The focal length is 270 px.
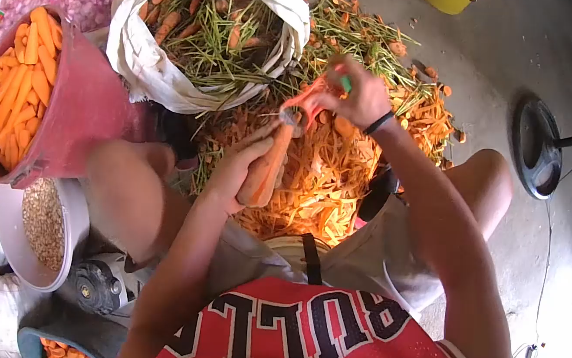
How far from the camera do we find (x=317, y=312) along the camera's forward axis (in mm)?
292

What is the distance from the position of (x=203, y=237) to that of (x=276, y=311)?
5.66 inches

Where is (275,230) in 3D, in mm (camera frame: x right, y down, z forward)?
(-28, 137, 713)

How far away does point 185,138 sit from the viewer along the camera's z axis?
0.83 m

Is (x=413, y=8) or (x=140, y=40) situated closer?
(x=140, y=40)

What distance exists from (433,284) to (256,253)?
0.30 m

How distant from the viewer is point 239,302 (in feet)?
1.03

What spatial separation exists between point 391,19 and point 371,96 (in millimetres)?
856

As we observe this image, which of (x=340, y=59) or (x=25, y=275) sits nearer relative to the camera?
(x=340, y=59)

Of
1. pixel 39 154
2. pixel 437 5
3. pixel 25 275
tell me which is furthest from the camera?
pixel 437 5

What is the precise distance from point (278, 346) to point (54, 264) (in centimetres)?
113.2

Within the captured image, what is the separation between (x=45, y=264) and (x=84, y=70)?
0.96m

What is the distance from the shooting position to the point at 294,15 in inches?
20.80

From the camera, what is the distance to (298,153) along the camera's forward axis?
0.60 metres

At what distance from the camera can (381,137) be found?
0.37 metres

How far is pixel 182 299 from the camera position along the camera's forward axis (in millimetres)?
319

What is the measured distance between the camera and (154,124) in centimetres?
81.0

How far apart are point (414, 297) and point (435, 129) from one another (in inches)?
27.68

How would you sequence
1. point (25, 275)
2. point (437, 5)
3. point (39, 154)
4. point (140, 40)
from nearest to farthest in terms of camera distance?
point (39, 154), point (140, 40), point (25, 275), point (437, 5)

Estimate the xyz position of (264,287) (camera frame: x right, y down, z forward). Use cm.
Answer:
(-2.6, 14.7, 34.0)

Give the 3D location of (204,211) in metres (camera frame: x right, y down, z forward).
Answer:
(-0.111, 0.044, 0.353)

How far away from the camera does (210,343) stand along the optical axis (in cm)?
24.4

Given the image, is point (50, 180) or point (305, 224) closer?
point (305, 224)
